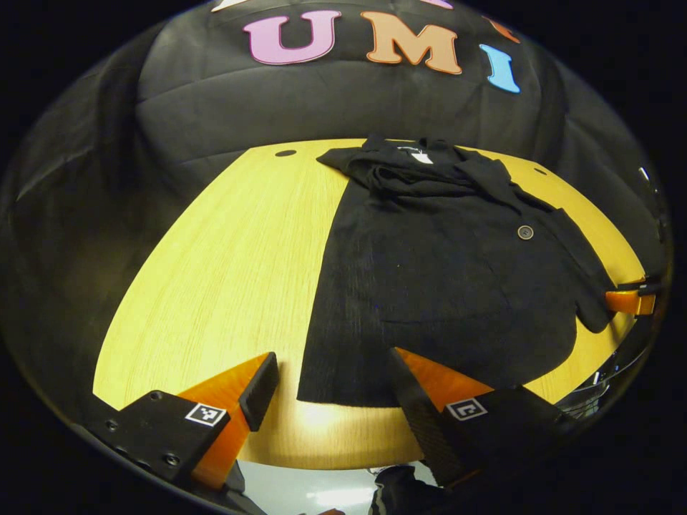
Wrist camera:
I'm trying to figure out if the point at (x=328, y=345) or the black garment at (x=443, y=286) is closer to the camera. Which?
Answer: Should be the point at (x=328, y=345).
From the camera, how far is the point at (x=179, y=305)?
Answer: The depth is 15.6 cm.
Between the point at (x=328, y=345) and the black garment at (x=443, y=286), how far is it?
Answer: They're about 10.4 cm apart.
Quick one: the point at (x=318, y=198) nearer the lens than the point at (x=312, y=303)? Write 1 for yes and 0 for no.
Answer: 0
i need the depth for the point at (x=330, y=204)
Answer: Approximately 27.1 cm.
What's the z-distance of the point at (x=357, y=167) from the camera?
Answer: I'd say 29.8 cm.
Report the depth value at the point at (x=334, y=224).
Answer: 23.5 cm or so.
